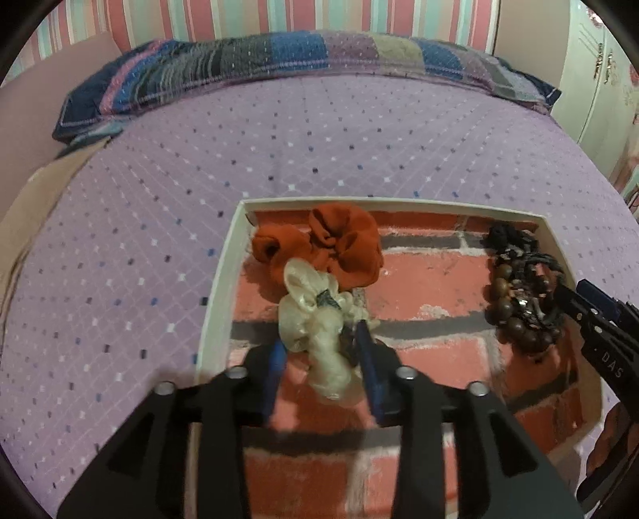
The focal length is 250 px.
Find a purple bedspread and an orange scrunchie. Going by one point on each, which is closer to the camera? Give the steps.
Purple bedspread: pixel (331, 148), depth ≈ 29.9 cm
Orange scrunchie: pixel (342, 246), depth ≈ 16.0 cm
Comparison: 16.0 < 29.9
Answer: orange scrunchie
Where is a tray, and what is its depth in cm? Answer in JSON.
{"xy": [342, 462], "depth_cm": 11.6}
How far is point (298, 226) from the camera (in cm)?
21.5
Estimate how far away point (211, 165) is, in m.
0.297
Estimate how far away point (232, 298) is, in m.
0.174
